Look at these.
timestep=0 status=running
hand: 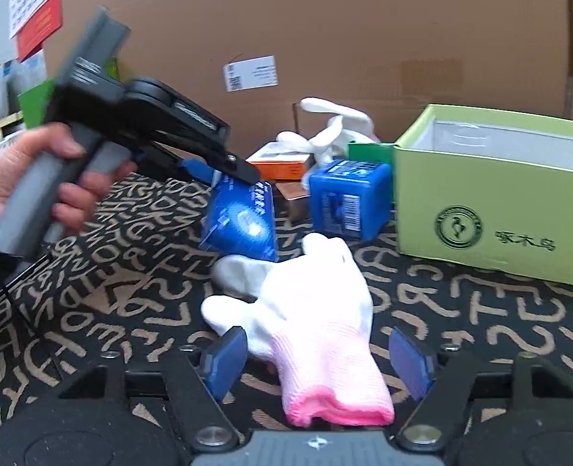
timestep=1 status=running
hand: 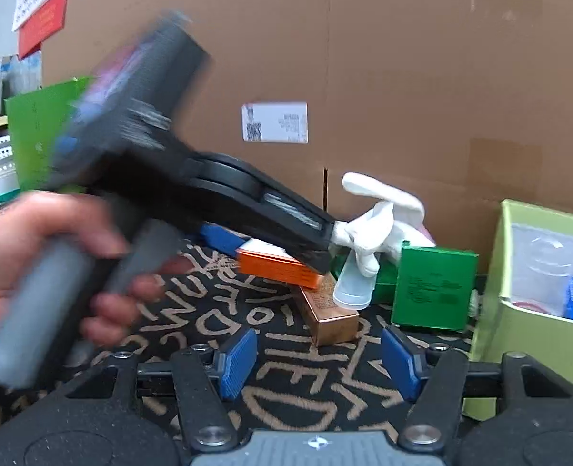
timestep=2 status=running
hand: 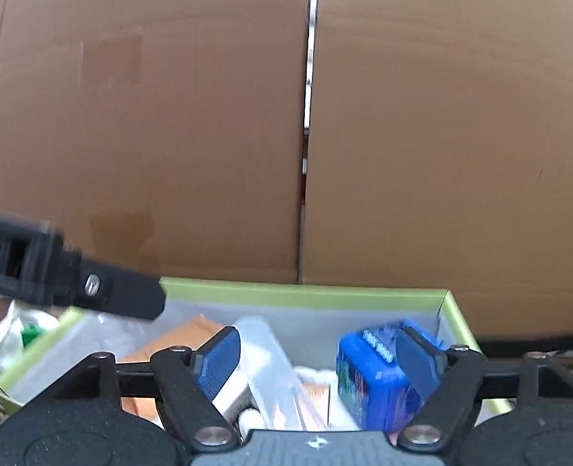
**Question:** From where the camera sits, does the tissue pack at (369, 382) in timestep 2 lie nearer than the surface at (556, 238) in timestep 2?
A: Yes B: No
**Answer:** A

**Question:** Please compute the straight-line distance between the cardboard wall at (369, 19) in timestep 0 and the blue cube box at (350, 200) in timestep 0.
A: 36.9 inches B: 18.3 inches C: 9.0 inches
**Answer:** C

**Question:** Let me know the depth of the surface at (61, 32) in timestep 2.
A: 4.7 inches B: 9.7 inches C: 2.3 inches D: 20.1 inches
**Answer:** B

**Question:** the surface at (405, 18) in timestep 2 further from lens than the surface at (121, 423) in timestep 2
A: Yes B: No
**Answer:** A

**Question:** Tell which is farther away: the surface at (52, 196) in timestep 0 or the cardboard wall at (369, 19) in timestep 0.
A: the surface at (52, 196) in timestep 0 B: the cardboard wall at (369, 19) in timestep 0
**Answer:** B

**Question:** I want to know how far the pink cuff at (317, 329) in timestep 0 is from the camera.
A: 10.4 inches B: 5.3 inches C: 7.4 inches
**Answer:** B

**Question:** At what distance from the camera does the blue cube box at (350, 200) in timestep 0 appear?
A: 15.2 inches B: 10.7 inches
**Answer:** B

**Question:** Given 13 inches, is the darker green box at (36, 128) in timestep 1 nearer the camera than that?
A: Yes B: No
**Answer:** B

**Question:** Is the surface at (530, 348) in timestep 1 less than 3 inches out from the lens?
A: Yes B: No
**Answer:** B

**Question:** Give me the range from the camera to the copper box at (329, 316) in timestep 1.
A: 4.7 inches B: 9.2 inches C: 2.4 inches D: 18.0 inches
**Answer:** B

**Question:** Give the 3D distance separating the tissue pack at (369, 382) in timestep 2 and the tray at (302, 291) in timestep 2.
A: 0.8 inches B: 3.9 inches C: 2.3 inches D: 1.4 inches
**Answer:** B

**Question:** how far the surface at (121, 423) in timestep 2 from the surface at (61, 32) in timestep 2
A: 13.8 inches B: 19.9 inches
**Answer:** A

